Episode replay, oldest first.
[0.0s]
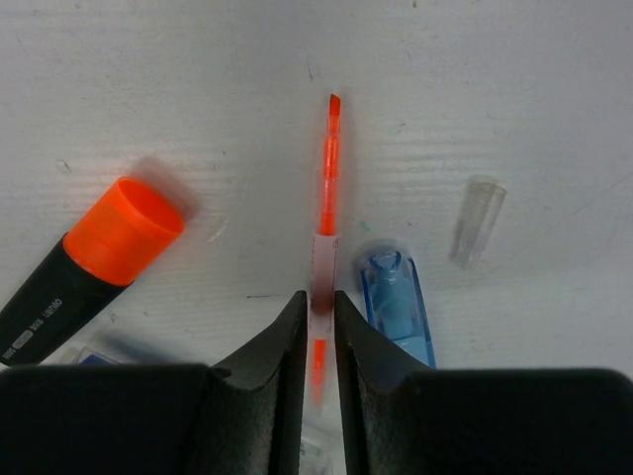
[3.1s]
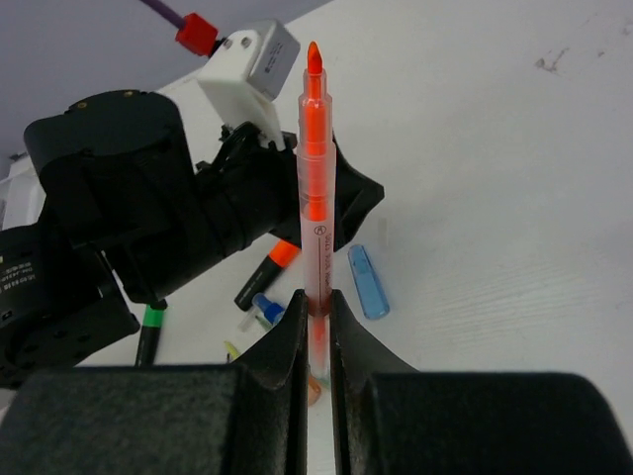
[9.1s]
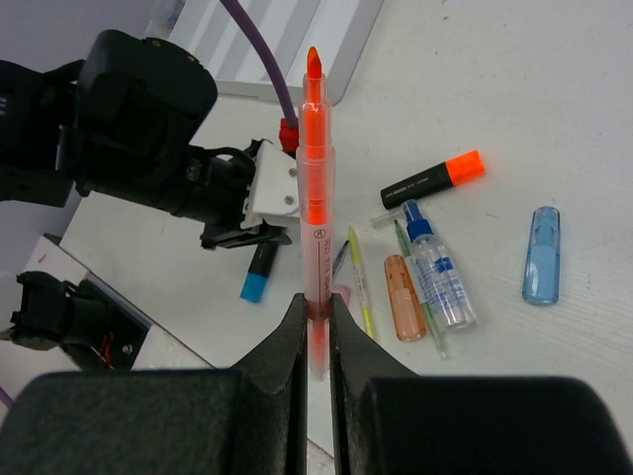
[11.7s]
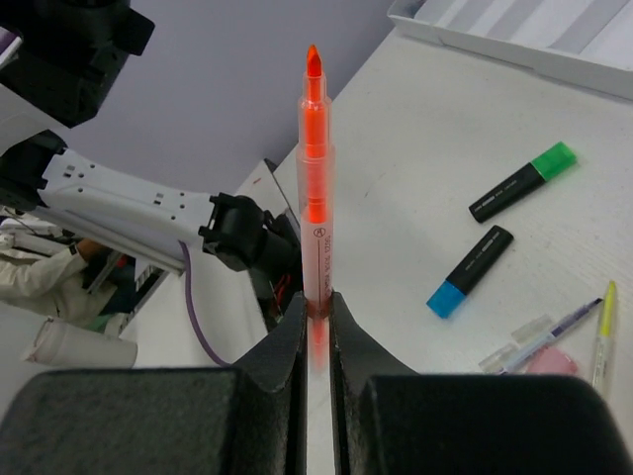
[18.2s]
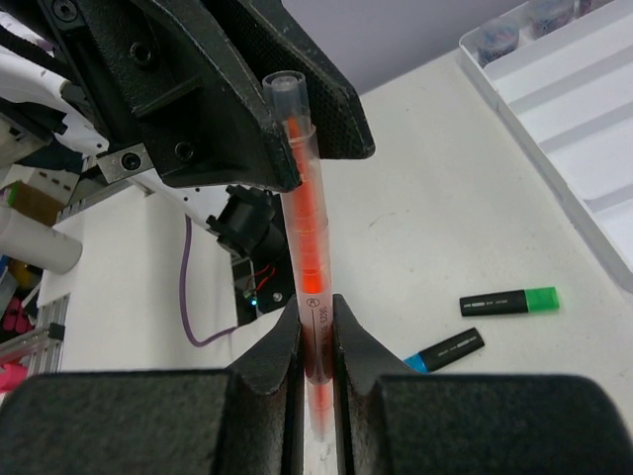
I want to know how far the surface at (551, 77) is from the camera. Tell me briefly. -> 55.5 centimeters or so.
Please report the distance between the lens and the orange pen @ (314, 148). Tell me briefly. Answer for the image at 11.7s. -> It's roughly 9.6 centimeters from the lens.
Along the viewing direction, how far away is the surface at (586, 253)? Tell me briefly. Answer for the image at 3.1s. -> Estimated at 35.3 centimeters.
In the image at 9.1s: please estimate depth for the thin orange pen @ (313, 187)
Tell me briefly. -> The thin orange pen @ (313, 187) sits about 10.3 centimeters away.
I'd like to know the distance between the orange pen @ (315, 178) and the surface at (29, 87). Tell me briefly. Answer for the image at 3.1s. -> Somewhere around 86.4 centimeters.
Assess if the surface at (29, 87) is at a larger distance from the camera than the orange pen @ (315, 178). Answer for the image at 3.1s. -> Yes.
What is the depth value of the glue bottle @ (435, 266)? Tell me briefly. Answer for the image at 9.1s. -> Roughly 35.8 centimeters.
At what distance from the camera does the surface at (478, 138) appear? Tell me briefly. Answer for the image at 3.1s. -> Looks like 42.9 centimeters.
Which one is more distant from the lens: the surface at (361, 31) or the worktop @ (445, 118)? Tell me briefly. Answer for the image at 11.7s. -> The surface at (361, 31), by depth.
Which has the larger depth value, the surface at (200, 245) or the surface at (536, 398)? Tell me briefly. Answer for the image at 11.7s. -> That would be the surface at (200, 245).
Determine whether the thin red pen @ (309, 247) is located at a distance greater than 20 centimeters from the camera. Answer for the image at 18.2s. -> No.
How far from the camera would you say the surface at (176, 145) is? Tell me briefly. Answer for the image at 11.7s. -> 73.1 centimeters from the camera.
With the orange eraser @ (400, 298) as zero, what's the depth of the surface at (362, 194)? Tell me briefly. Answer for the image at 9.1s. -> Roughly 6.6 centimeters.
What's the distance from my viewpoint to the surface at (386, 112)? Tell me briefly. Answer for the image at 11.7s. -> Depth: 60.1 centimeters.
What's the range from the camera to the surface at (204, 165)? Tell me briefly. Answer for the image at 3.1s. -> 25.1 centimeters.
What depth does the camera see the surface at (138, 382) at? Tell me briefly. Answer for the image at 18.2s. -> It's roughly 3.4 centimeters from the lens.
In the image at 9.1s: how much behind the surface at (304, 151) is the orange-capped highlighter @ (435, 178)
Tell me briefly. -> That's about 29.0 centimeters.
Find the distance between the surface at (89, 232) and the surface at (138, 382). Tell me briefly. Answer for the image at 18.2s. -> About 95.5 centimeters.
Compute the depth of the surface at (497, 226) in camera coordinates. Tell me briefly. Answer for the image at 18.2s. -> The camera is 50.2 centimeters from the surface at (497, 226).
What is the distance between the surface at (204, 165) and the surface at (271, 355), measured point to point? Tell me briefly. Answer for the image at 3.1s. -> Approximately 19.2 centimeters.
